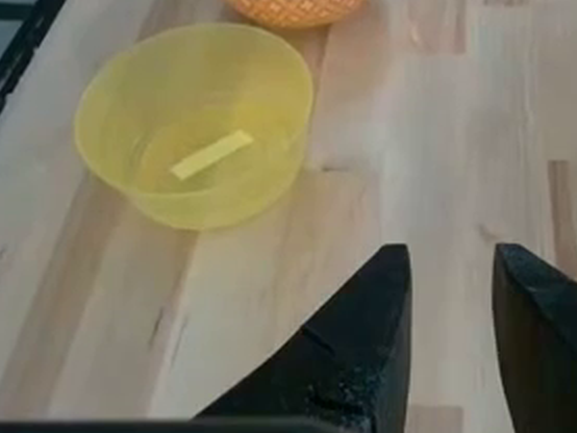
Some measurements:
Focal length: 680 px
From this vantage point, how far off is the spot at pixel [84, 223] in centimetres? around 37.1 cm
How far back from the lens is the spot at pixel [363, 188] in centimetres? around 35.6 cm
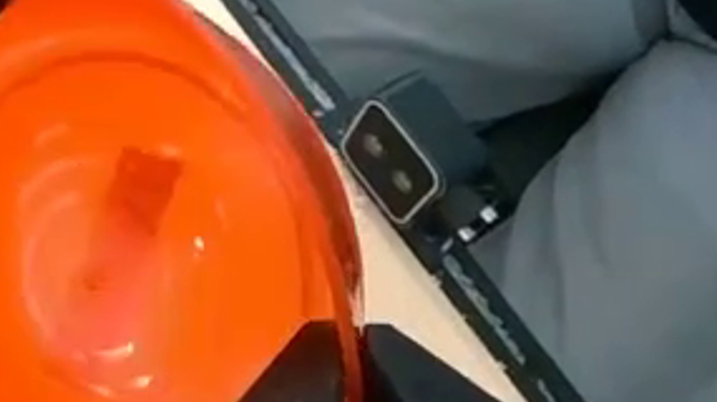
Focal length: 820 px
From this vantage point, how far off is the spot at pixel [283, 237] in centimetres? around 13.1 cm
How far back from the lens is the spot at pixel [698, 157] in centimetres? around 56.9 cm
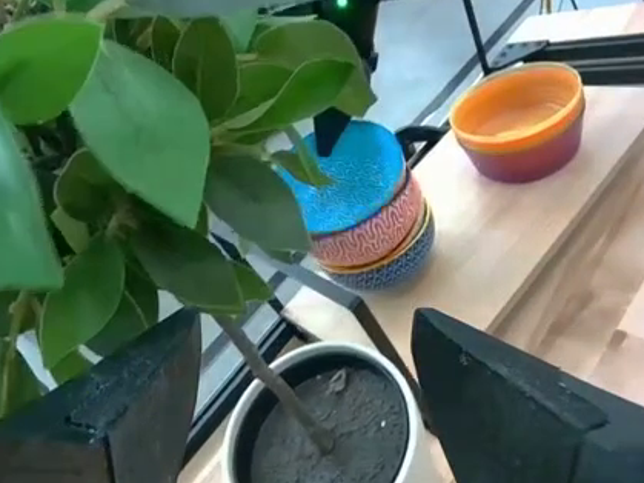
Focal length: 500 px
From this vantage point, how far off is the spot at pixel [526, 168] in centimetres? around 50.7 cm
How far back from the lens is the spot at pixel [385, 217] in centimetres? around 41.4 cm
